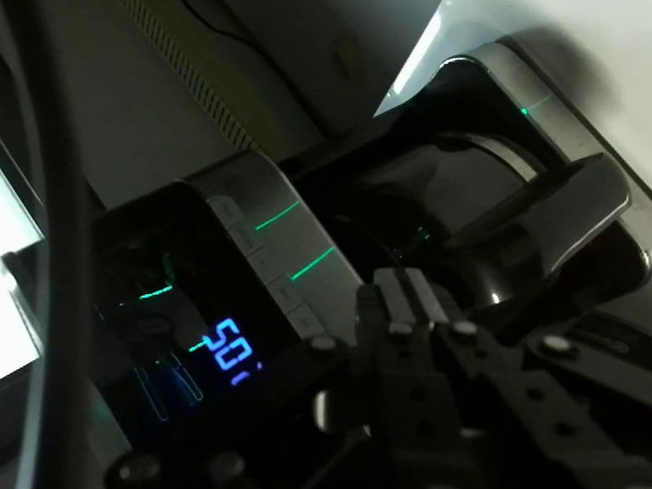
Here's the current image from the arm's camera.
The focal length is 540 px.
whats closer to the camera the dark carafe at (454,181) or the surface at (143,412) surface at (143,412)
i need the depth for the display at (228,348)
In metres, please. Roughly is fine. 0.23
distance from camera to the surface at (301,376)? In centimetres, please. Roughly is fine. 11
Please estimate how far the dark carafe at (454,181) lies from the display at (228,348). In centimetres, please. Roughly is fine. 19
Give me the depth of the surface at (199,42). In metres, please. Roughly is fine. 0.77
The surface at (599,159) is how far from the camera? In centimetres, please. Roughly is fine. 29
